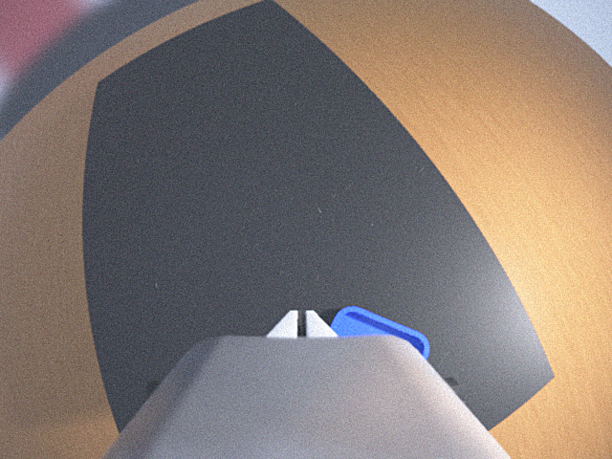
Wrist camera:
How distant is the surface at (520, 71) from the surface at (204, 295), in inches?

111.5 inches.

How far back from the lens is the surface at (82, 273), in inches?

61.0 inches.

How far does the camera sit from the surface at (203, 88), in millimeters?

617 millimeters.

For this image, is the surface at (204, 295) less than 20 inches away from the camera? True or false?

True.

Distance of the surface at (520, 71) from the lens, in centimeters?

177.0 centimeters.

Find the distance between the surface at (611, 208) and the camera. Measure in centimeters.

122.1 centimeters.

